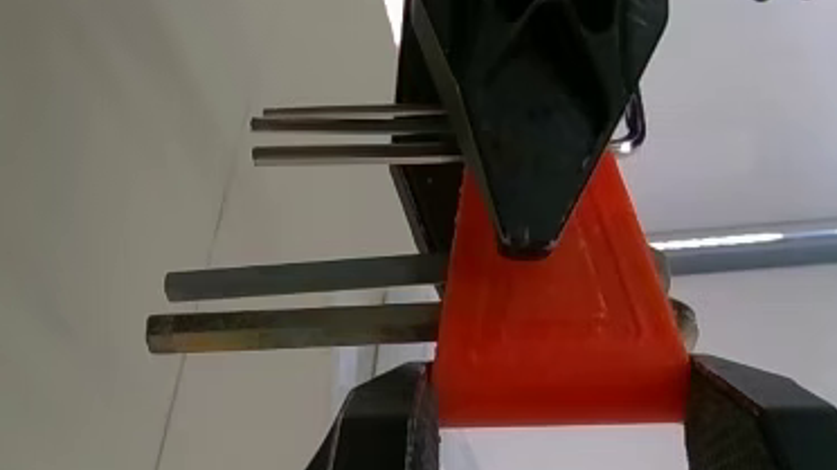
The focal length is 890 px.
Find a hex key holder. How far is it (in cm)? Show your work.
Pixel: (554, 324)
Edge pixels: (444, 292), (662, 288)
Apparent span = sqrt((662 - 444)^2 + (292 - 288)^2) = 218 px
Real span ≈ 2.4 cm
Depth = focal length * real span / apparent span = 890 * 2.4 / 218 = 9.8 cm
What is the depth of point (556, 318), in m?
0.097
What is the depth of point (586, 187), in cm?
10.3
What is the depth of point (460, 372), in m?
0.095
